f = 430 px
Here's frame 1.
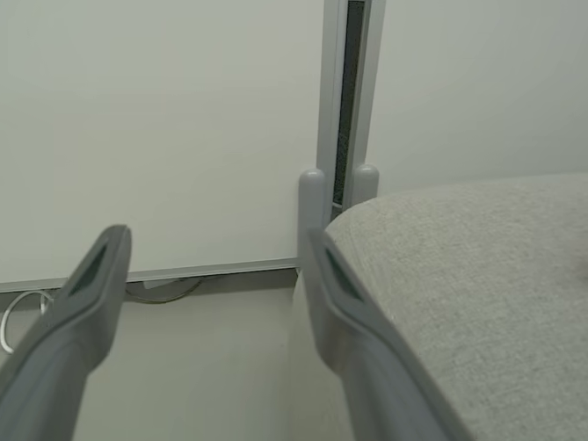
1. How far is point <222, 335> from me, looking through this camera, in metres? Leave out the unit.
0.701
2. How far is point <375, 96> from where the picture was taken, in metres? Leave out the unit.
0.626
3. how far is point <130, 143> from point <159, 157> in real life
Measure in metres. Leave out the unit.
0.045
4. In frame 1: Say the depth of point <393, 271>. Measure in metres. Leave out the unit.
0.294
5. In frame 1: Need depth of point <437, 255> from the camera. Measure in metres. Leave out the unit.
0.294
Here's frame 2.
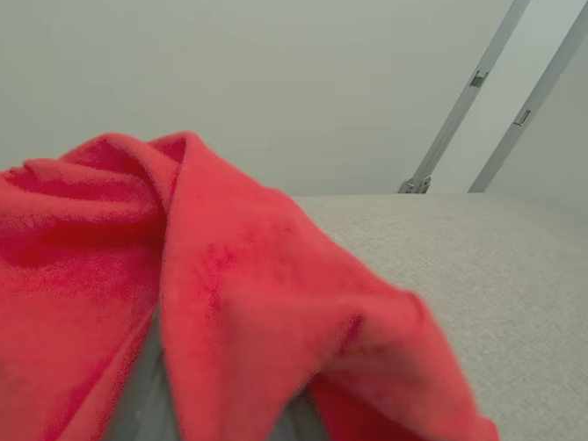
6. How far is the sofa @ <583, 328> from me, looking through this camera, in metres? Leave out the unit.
0.376
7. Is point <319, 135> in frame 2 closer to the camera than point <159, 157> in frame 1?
No
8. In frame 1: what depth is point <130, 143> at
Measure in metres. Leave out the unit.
0.579
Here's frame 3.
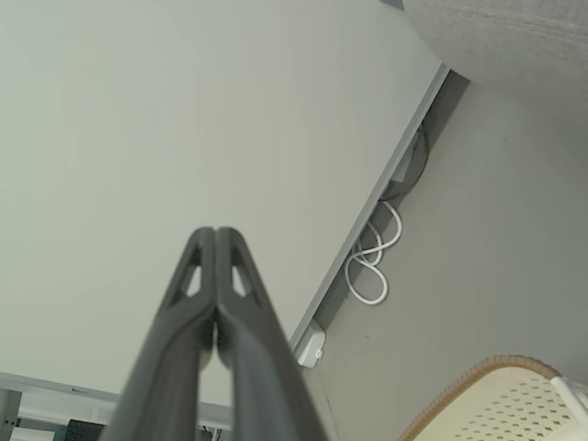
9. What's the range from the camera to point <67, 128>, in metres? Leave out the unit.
0.653
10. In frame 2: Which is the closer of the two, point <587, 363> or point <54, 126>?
point <587, 363>
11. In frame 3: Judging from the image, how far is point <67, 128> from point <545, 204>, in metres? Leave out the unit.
0.713
